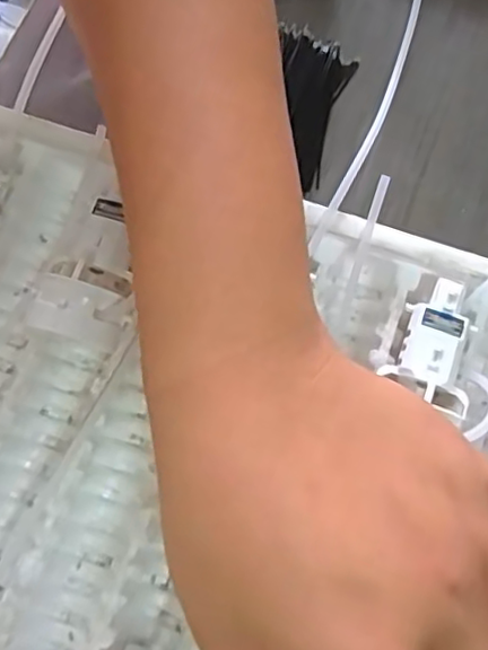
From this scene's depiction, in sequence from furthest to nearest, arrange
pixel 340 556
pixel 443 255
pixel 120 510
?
pixel 120 510, pixel 443 255, pixel 340 556

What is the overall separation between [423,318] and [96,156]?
0.471 ft

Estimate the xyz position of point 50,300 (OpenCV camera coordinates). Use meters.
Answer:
(-0.067, -0.011, 0.255)

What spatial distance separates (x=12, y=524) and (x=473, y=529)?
18.3cm

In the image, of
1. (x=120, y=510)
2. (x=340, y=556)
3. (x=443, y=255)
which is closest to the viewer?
(x=340, y=556)

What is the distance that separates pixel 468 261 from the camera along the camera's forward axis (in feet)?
0.82

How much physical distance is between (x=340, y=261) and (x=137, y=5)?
0.14m

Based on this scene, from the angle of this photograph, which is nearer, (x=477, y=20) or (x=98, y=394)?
(x=98, y=394)

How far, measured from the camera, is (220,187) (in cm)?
20.0

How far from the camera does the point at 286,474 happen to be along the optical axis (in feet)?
0.61

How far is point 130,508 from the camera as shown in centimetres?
29.3

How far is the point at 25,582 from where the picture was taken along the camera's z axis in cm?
27.6

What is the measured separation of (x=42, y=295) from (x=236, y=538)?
4.59 inches

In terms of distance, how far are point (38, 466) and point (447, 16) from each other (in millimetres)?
276

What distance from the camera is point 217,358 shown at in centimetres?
19.2

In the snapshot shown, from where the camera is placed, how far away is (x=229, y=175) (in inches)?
7.98

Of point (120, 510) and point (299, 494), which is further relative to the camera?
point (120, 510)

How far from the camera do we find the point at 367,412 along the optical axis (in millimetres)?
205

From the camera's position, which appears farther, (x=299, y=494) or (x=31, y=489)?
(x=31, y=489)

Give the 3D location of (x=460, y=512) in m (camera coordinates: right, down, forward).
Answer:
(0.062, 0.052, 0.198)

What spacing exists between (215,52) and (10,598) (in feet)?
0.66

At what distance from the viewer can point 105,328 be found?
0.842ft

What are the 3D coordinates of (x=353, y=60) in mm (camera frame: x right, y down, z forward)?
(53, -129, 306)
